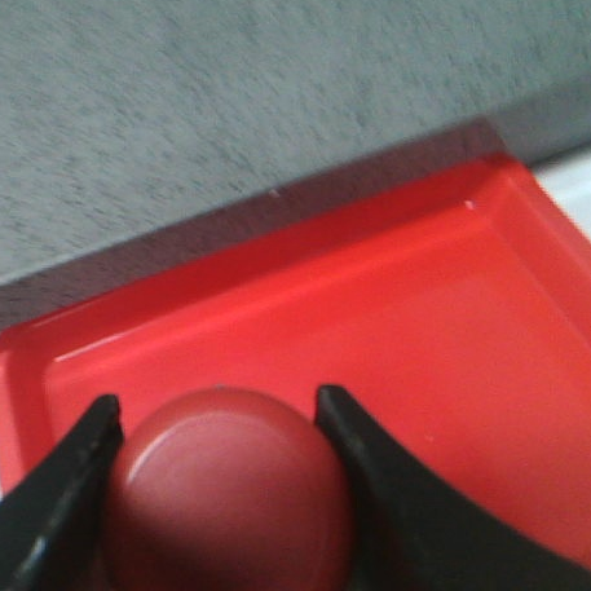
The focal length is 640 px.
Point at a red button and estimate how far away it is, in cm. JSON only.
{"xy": [226, 499], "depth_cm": 8.7}
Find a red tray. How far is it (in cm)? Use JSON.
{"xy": [448, 296], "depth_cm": 36.5}
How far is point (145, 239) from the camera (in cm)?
31.1
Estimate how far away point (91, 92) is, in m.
0.367
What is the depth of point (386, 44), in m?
0.357
